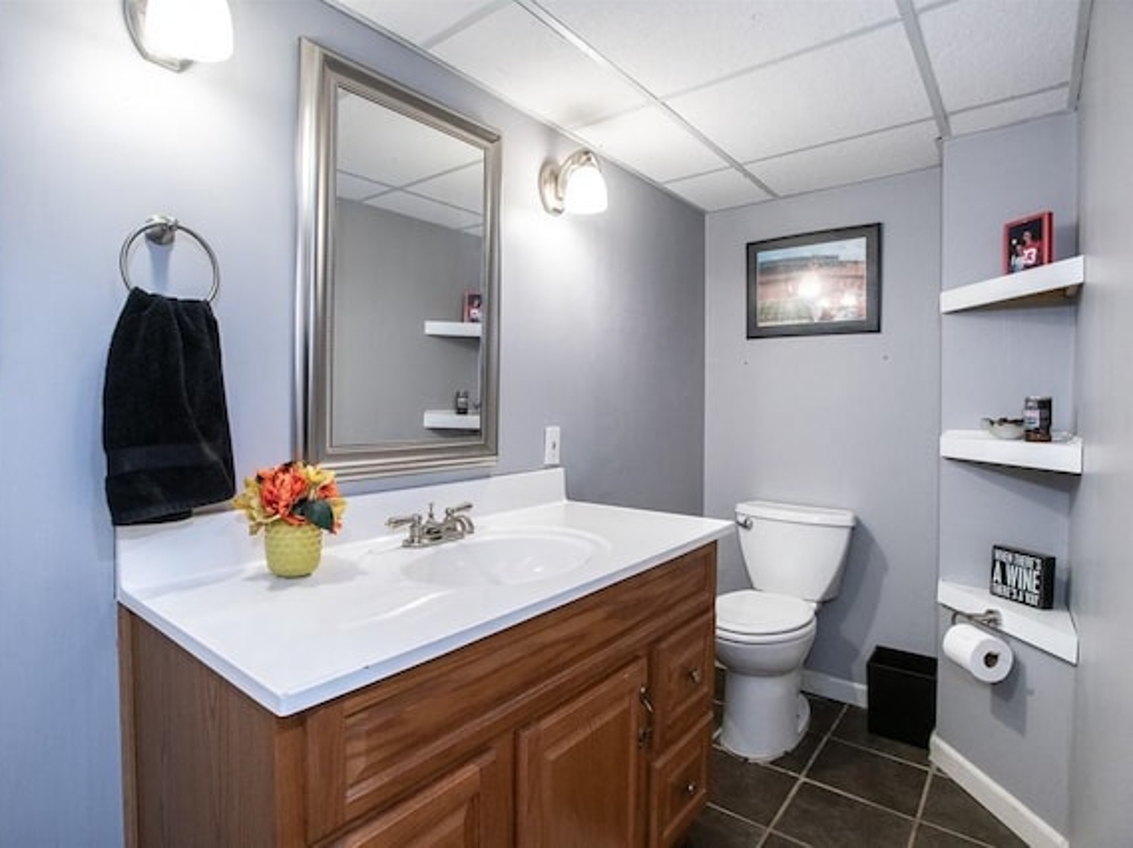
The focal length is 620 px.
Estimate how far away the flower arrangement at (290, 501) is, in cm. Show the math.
Edges: (234, 499), (344, 499)
True size ~ 19.6 cm
Apparent size = 344 - 234 = 110 px
Depth = focal length * true size / apparent size = 620 * 19.6 / 110 = 110.5 cm
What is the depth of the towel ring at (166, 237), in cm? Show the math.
Edges: (118, 262), (219, 262)
True size ~ 17.9 cm
Apparent size = 219 - 118 = 101 px
Depth = focal length * true size / apparent size = 620 * 17.9 / 101 = 109.9 cm
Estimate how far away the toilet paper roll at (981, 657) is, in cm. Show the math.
Edges: (948, 628), (1009, 674)
True size ~ 21.8 cm
Apparent size = sqrt((1009 - 948)**2 + (674 - 628)**2) = 76 px
Depth = focal length * true size / apparent size = 620 * 21.8 / 76 = 177.8 cm
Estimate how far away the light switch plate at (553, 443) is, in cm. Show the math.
Edges: (552, 425), (551, 466)
True size ~ 13.1 cm
Apparent size = sqrt((552 - 551)**2 + (466 - 425)**2) = 41 px
Depth = focal length * true size / apparent size = 620 * 13.1 / 41 = 198.1 cm
